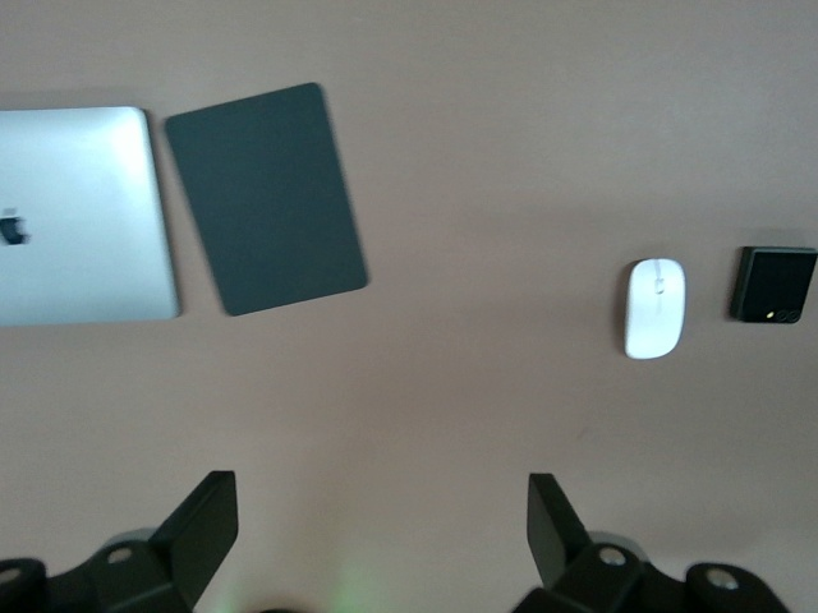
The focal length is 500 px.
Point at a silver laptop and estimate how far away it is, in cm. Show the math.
Position in the image: (83, 242)
Endpoints: (81, 109), (89, 321)
Size in the image = √((89 − 81)² + (321 − 109)²) = 212 px
True size ≈ 21.2 cm
Depth = focal length × true size / size in the image = 500 × 21.2 / 212 = 50.0 cm
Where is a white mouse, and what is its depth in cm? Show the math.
Position in the image: (655, 318)
Endpoints: (655, 259), (655, 356)
Size in the image = 356 − 259 = 97 px
True size ≈ 10.9 cm
Depth = focal length × true size / size in the image = 500 × 10.9 / 97 = 56.2 cm
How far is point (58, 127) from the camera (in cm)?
46.6
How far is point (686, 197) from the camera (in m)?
0.52
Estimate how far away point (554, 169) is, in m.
0.51
